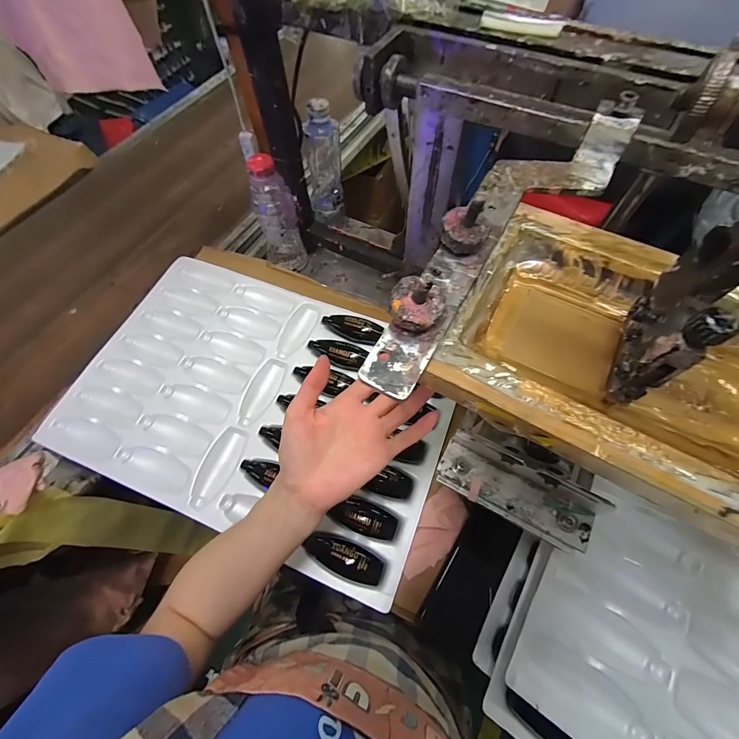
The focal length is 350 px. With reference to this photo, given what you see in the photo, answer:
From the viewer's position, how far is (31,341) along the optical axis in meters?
0.670

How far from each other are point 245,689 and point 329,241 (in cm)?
59.1

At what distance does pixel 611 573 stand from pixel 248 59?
69.5cm

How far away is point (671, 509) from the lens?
17.2cm

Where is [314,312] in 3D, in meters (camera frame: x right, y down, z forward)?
(-0.092, -0.095, 0.582)

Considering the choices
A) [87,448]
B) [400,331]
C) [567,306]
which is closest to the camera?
[400,331]

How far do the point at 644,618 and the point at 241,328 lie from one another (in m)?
0.606

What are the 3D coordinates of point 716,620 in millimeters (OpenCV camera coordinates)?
(318, 230, 317)

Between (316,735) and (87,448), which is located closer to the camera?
(316,735)

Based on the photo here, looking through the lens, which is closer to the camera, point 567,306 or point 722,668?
point 567,306

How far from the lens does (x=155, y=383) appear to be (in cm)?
52.7

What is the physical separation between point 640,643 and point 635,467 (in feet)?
0.878

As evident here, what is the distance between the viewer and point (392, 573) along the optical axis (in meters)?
0.404

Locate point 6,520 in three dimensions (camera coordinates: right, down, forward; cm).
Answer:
(-55.6, 23.1, 53.0)

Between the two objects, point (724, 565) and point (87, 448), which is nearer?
point (724, 565)

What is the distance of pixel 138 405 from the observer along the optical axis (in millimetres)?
512

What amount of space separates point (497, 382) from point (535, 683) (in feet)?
0.962

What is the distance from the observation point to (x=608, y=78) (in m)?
0.265

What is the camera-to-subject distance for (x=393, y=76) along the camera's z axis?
0.987 feet

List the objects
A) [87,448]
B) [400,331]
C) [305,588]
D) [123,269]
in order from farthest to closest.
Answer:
[123,269] → [305,588] → [87,448] → [400,331]

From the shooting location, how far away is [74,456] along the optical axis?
499 mm

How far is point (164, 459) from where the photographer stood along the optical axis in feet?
1.597

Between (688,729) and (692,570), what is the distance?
0.409 ft
